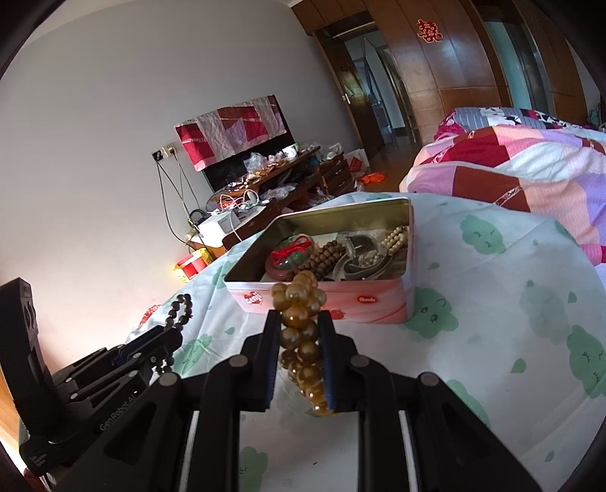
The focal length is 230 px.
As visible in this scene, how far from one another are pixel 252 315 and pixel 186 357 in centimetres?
9.7

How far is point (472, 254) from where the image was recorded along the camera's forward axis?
187 millimetres

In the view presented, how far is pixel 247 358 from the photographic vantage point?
0.261 ft

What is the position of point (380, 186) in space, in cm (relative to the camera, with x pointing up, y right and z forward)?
(68.0, 79.9, 201.1)

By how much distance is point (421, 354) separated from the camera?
142 mm

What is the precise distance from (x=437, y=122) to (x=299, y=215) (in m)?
2.920

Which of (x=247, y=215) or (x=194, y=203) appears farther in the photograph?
(x=194, y=203)

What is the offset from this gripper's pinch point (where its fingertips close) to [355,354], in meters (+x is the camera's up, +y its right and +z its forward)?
(-0.002, 0.022, -0.045)

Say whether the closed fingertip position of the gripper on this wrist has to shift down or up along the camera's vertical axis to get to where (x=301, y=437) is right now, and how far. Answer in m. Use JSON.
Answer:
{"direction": "down", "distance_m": 0.088}

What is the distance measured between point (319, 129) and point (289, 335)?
262.5 cm

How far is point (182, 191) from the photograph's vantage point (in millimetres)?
1404

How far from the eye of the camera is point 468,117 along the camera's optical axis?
29.76 inches

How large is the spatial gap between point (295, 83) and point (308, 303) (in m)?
2.691

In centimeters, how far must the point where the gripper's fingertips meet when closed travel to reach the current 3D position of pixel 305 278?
2.6

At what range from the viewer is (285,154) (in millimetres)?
1523

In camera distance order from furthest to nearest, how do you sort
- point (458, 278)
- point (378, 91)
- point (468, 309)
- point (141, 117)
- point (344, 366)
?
point (378, 91), point (141, 117), point (458, 278), point (468, 309), point (344, 366)

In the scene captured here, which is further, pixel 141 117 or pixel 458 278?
pixel 141 117

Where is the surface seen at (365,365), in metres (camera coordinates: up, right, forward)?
(-0.039, 0.025, 0.075)

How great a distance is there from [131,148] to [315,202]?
1399mm

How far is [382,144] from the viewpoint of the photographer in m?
3.267

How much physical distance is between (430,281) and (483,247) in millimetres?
77

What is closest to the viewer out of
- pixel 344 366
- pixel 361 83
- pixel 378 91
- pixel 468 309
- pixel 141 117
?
pixel 344 366

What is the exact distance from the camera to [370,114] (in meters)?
2.988

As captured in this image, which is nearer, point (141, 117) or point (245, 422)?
point (245, 422)

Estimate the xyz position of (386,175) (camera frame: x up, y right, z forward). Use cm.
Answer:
(88.5, 96.3, 221.4)

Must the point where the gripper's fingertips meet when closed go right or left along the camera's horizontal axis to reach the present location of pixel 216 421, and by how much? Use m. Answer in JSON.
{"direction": "left", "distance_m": 0.023}

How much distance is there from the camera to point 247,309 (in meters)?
0.264
